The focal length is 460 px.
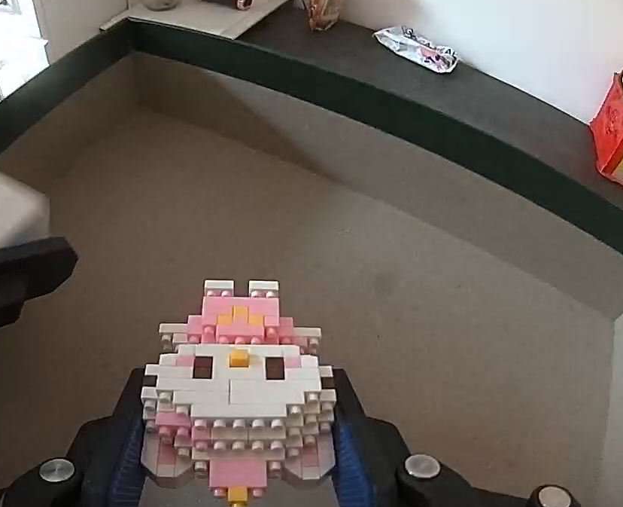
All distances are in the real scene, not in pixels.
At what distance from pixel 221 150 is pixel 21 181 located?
9.5cm

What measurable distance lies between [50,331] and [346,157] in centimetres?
14.2

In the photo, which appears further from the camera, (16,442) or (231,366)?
(16,442)

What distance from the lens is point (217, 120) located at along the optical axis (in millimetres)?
214

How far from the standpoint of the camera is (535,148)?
0.847m

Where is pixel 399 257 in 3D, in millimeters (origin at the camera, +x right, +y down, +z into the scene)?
(37, 1, 195)

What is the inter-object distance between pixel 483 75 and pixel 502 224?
37.89 inches

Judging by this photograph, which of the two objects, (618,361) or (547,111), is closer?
(618,361)

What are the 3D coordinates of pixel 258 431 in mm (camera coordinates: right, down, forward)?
(-10, 36, 89)

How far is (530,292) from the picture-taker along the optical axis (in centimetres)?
19.6

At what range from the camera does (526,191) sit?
0.177 metres

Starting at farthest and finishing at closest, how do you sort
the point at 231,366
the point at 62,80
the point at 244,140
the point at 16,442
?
the point at 244,140
the point at 62,80
the point at 16,442
the point at 231,366

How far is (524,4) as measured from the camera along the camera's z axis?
86.1 cm

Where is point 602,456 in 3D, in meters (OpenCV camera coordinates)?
(0.124, 0.080, 0.151)

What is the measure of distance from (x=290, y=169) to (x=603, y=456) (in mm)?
191

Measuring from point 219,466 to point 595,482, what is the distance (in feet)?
0.507

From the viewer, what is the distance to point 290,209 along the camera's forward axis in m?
0.201

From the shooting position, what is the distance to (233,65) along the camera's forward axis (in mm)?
191

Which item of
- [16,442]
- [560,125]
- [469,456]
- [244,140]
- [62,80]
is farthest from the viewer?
[560,125]

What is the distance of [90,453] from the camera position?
0.246ft

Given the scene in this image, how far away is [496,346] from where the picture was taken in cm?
17.8

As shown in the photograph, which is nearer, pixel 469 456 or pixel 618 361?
pixel 469 456

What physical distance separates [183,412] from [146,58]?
0.179 metres
